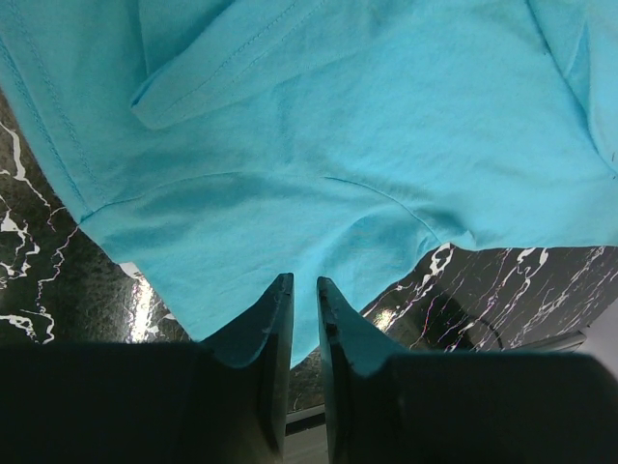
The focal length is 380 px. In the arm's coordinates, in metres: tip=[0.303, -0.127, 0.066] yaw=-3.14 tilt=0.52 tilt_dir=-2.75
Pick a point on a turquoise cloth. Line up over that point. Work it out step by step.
Turquoise cloth: pixel (233, 144)
Where the gripper would land: (257, 214)
Offset right in the picture: about -0.007 m
Offset up in the picture: about 0.038 m
Picture right, in the arm's axes = (cos(yaw), sin(yaw)) = (cos(-3.14), sin(-3.14)) = (-1.000, -0.002)
Picture up, in the arm's axes = (-sin(yaw), cos(yaw)) = (0.002, -1.000)
Move = offset right * picture right + offset up * picture up = -0.007 * (-1.000, -0.002) + 0.038 * (0.002, -1.000) = (0.007, -0.038) m
New position = tip + move = (0.303, -0.127) + (0.007, -0.038) = (0.310, -0.165) m
Length of the move = sqrt(0.007^2 + (-0.038)^2) = 0.039 m
Lined up to begin with (within 0.02 m)? 0.039 >= 0.02, so no
